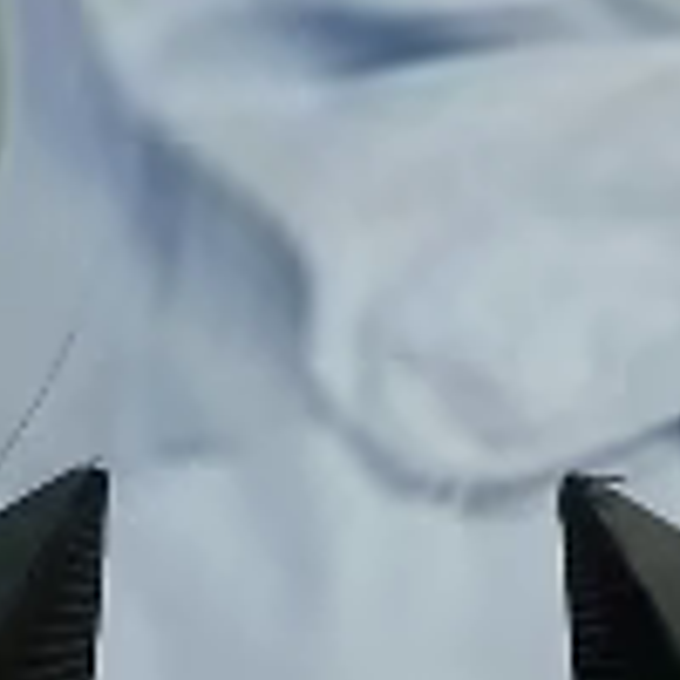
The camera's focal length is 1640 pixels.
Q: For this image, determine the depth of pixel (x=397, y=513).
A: 32.7 centimeters
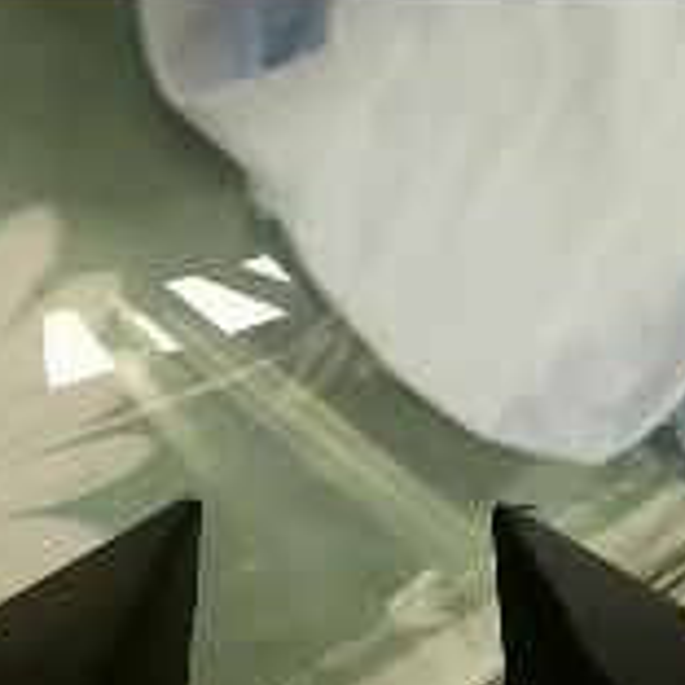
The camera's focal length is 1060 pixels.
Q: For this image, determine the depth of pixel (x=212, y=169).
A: 20.3 centimeters
